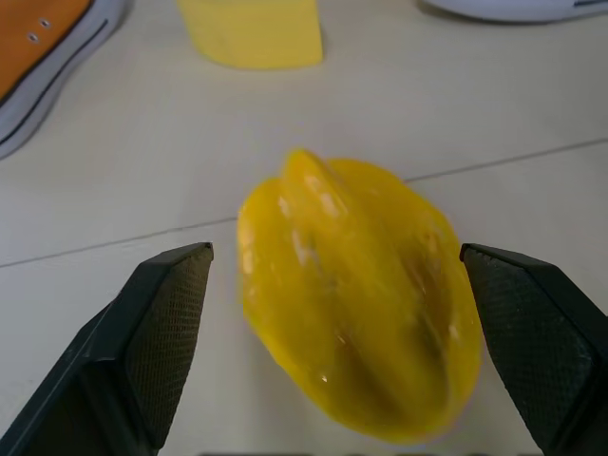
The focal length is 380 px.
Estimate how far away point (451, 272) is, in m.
0.105
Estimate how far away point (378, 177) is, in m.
0.128
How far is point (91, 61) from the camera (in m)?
0.327
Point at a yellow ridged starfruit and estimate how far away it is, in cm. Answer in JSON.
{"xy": [356, 314], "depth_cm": 9.6}
